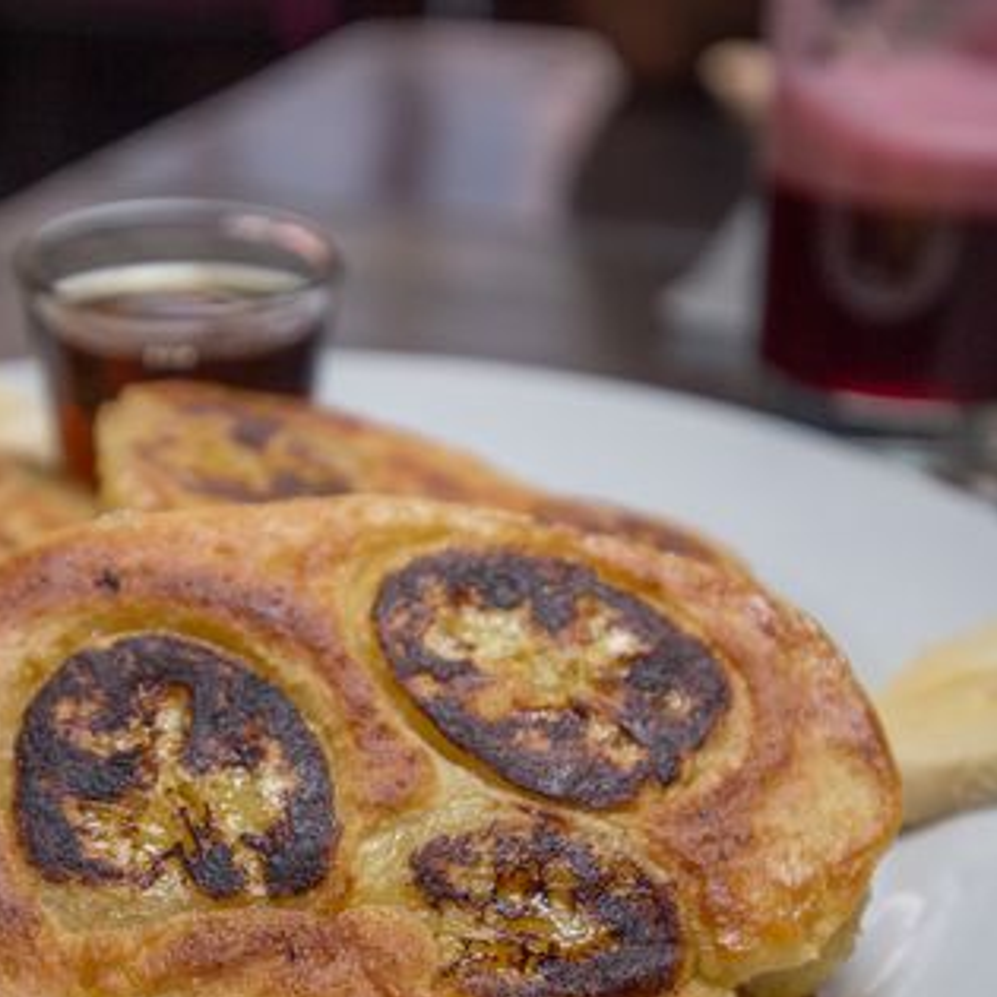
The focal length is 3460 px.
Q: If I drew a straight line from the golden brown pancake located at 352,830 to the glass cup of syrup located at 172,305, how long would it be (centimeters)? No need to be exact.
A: About 16 centimeters
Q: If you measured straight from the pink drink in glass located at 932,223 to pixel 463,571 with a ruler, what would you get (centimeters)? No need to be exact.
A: About 19 centimeters
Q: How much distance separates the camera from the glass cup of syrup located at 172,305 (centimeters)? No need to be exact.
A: About 55 centimeters
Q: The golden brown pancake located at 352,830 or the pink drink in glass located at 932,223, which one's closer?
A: The golden brown pancake
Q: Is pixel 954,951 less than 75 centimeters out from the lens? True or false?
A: True
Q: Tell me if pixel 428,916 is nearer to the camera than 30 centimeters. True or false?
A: False
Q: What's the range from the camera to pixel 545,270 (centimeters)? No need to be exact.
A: About 71 centimeters
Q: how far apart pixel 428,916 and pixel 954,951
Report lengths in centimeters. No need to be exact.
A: About 7 centimeters
